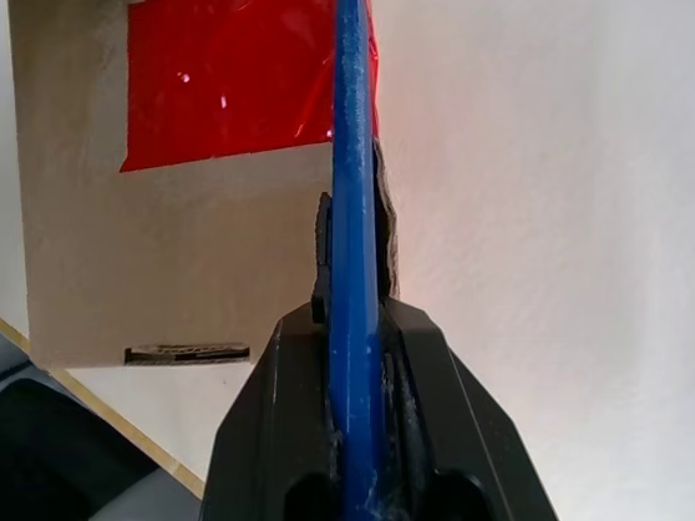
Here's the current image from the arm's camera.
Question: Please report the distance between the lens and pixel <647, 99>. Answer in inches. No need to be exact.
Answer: It's 7 in away.

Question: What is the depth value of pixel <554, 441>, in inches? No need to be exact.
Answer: About 7 in from the camera.

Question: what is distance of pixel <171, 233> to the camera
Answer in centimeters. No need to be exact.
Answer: Approximately 12 cm.

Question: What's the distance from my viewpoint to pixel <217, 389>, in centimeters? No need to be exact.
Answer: Estimated at 19 cm.

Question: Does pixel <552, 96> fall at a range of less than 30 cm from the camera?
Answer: yes

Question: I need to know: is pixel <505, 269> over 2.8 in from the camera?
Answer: yes

